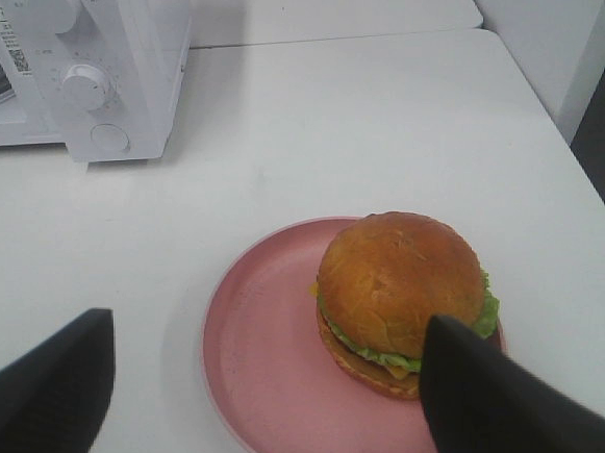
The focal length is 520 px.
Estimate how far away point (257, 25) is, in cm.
74.2
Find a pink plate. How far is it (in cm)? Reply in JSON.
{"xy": [260, 378], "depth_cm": 36.8}
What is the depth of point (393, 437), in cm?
33.3
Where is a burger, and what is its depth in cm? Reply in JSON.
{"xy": [401, 299], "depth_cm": 30.5}
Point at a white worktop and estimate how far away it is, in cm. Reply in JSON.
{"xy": [354, 118], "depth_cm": 57.9}
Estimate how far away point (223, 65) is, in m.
0.677
